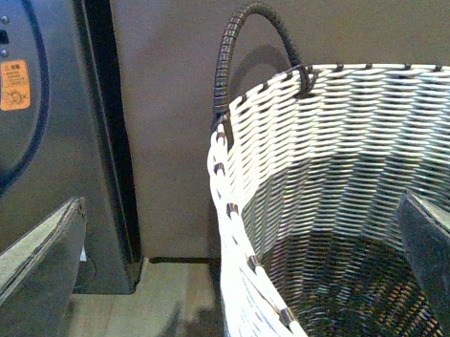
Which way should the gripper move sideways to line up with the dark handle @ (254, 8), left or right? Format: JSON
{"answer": "right"}

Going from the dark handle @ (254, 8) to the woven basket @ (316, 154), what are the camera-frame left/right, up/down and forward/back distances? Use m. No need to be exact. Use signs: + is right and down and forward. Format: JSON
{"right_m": 0.09, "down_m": 0.14, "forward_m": 0.13}

